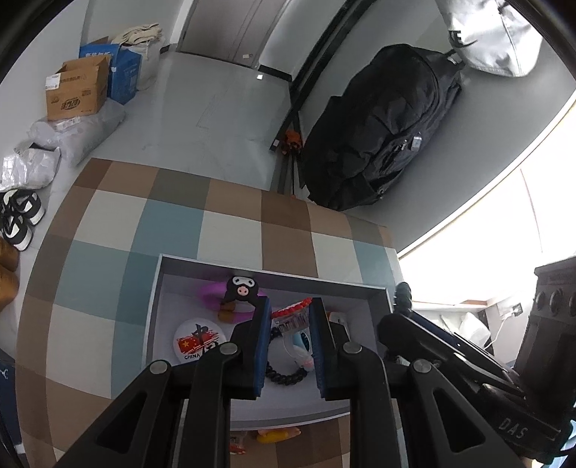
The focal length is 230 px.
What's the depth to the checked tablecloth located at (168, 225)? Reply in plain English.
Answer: Roughly 0.199 meters.
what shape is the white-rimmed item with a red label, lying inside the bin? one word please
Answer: round
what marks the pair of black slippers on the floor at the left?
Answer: white stripes
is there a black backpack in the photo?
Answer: yes, there is
